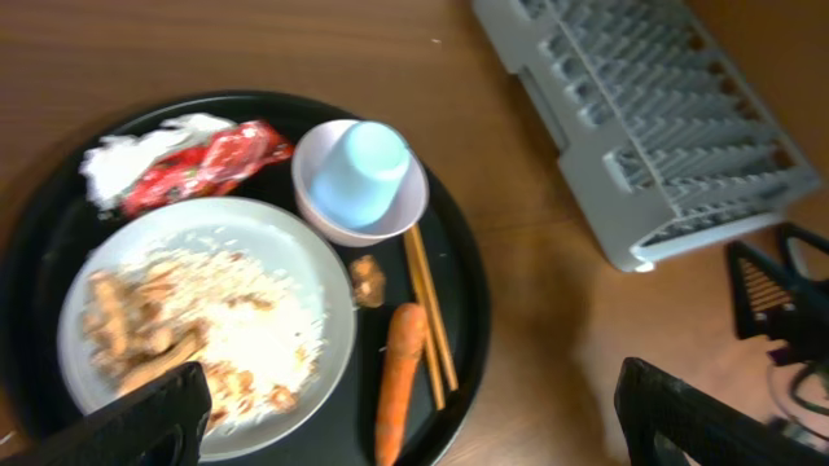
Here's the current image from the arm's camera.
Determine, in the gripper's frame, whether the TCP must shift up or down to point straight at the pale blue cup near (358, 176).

down

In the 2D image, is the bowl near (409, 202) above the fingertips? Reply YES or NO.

YES

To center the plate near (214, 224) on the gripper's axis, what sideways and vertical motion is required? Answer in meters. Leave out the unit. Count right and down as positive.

(-0.159, 0.068)

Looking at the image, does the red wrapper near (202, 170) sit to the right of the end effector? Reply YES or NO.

NO

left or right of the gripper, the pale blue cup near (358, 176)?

left

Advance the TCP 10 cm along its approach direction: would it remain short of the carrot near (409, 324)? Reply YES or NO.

YES

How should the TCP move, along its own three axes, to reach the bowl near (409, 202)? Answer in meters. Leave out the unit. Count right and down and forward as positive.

(-0.005, 0.072, 0.289)

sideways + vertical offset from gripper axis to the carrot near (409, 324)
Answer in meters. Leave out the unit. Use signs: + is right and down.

(-0.004, 0.146)

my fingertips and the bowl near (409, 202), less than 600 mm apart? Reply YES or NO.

YES

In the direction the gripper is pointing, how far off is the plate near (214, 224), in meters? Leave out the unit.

0.231

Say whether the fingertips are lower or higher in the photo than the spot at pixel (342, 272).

lower

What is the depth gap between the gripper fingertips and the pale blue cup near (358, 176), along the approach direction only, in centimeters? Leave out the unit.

24.3

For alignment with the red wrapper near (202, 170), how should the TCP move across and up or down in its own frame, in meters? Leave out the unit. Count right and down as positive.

(-0.170, 0.030)

